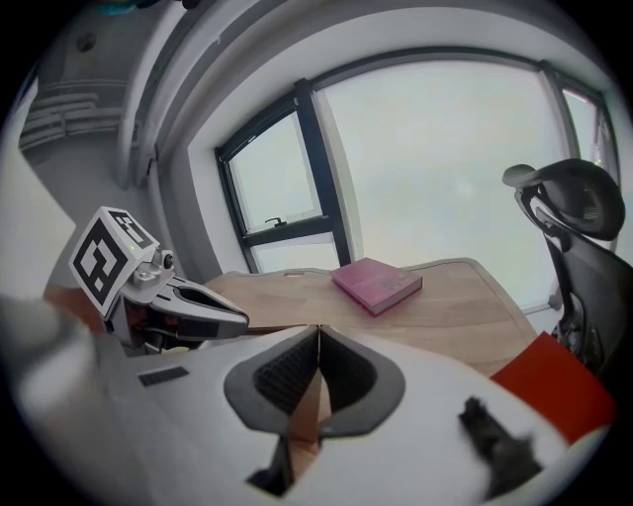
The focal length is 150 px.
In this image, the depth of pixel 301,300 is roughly 43 centimeters.
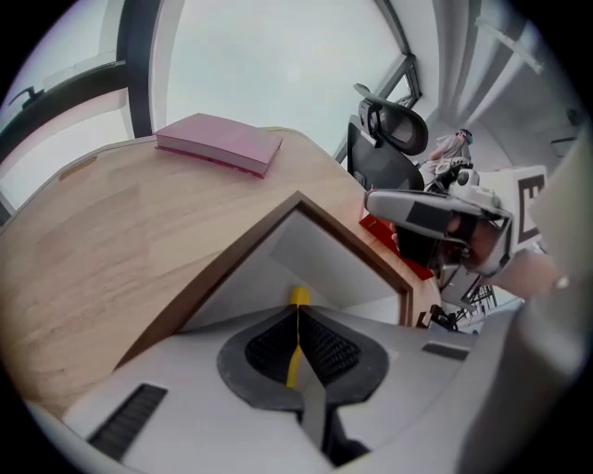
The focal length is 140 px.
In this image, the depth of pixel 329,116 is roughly 92 centimeters.
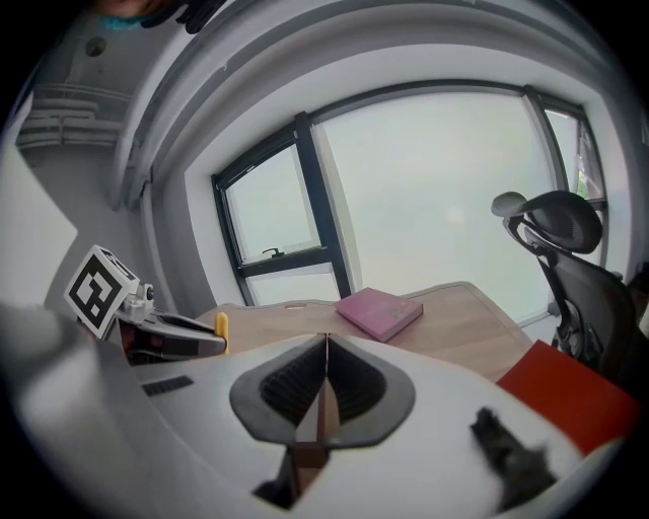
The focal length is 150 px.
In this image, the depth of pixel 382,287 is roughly 93 centimeters.
